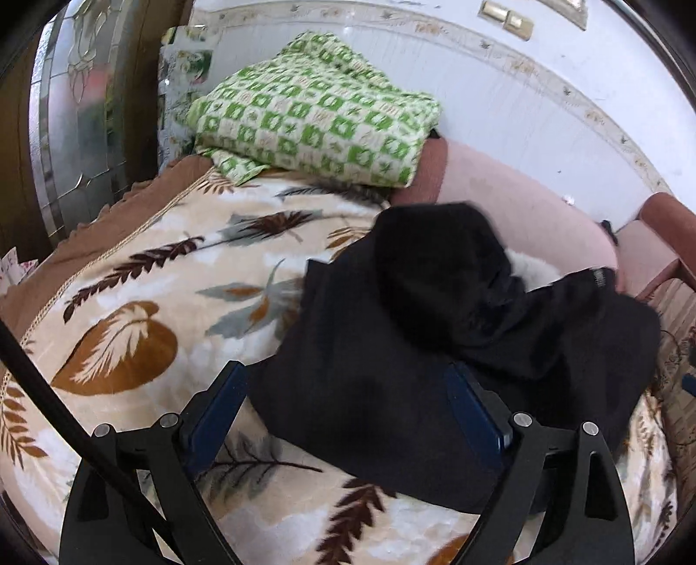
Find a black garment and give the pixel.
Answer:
(435,330)

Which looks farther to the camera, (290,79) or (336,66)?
(336,66)

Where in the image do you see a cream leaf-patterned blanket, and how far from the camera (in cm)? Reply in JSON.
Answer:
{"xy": [152, 304], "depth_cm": 22.6}

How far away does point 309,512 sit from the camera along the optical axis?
0.485ft

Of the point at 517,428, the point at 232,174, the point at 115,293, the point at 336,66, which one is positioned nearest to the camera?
the point at 517,428

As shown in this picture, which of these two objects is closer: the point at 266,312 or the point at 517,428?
the point at 517,428

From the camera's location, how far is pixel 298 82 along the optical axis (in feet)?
1.36

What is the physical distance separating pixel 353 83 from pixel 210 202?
377 mm

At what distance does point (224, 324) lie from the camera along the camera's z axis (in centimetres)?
25.3

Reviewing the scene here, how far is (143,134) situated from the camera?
1.916ft

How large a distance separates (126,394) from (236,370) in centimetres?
16.3

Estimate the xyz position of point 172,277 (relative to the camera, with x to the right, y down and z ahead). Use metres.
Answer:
(-0.221, -0.017, 0.287)

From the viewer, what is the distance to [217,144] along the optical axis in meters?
0.48

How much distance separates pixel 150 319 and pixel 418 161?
55.9cm

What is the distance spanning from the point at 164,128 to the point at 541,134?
1.18 meters

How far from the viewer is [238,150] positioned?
1.566 feet

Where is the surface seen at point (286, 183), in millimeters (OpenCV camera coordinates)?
(-124, -221, 514)

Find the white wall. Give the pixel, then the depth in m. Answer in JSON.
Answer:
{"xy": [478, 87], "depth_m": 0.546}

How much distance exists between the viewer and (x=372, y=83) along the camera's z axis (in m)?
0.54

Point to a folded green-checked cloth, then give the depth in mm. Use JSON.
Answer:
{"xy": [317, 113], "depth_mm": 404}

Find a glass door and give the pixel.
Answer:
[78,108]

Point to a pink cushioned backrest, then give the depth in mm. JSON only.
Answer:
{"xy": [522, 208], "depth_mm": 499}

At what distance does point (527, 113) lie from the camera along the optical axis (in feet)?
1.78
